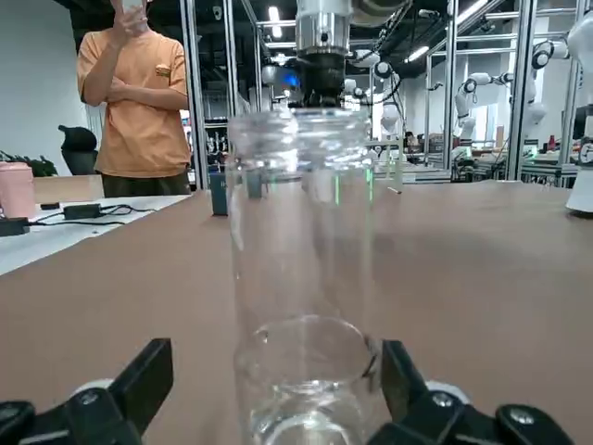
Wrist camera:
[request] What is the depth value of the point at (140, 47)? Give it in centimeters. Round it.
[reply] Maybe 151 centimeters.
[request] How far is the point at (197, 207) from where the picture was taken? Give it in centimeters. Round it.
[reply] It's roughly 101 centimeters from the lens.
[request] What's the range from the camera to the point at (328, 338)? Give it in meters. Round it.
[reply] The point at (328, 338) sits about 0.15 meters away.
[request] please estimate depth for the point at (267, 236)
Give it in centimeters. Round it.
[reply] Looks like 14 centimeters.
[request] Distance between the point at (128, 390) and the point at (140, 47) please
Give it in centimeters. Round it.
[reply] Around 174 centimeters.
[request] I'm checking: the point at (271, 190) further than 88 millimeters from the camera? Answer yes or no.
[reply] Yes.
